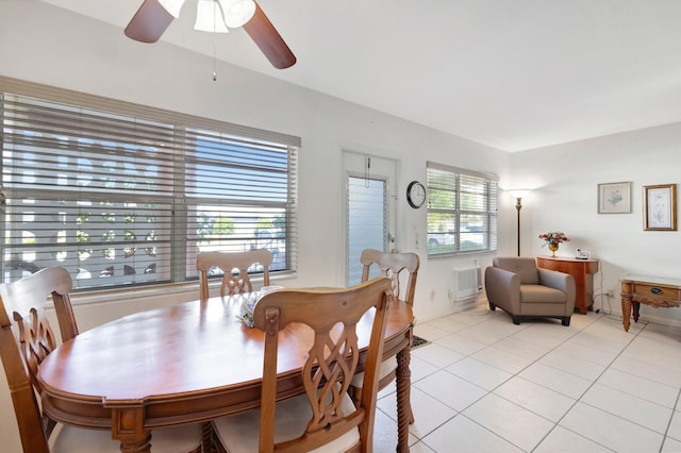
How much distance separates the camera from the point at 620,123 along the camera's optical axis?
3.57m

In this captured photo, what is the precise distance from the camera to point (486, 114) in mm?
3258

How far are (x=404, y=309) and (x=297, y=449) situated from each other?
89 cm

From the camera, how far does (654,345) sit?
295 cm

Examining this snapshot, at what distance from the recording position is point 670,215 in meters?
3.50

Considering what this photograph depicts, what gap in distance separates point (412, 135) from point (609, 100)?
1.93 meters

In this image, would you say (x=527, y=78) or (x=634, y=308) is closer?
(x=527, y=78)

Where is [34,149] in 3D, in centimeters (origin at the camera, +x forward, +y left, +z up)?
(162, 173, 44)

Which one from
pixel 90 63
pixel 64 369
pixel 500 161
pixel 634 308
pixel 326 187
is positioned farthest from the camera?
pixel 500 161

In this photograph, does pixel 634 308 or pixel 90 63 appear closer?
pixel 90 63

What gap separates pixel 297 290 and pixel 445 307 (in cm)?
356

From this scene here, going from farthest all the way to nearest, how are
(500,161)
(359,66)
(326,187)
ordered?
(500,161) > (326,187) > (359,66)

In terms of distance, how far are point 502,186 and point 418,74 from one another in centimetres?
325

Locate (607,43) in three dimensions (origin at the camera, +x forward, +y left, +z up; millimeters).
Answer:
(1966, -1831, 1261)

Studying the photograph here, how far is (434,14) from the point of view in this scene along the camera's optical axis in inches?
67.3

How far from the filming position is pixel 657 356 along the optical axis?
8.82ft

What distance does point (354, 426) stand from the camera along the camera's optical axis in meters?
1.02

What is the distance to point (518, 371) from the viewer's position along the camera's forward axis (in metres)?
2.43

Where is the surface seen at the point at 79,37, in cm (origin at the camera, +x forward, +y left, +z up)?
(172, 157, 114)

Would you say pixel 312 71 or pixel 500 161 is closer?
pixel 312 71

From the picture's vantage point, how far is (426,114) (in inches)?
129

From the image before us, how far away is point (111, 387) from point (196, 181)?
157 cm

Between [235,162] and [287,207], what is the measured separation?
22.4 inches
